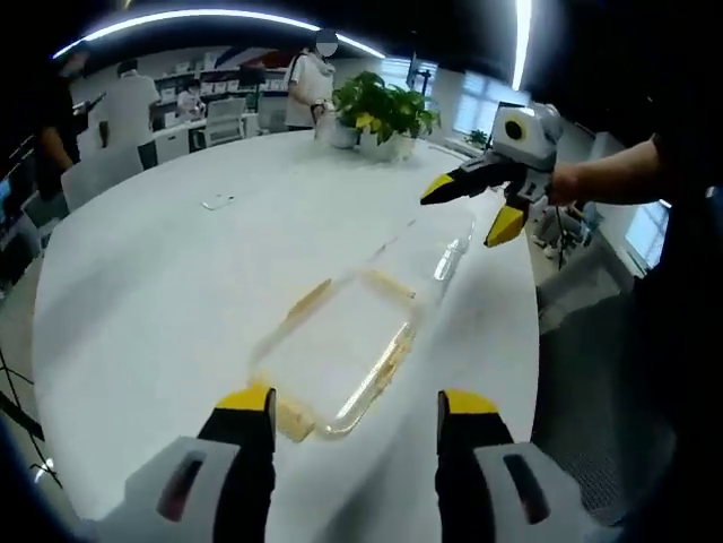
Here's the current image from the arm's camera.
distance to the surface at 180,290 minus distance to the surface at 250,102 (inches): -95.7
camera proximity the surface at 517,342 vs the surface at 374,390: surface at 374,390
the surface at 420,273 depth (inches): 12.8
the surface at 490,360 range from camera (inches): 9.2
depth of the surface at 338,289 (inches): 10.9
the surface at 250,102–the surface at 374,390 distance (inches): 163.4
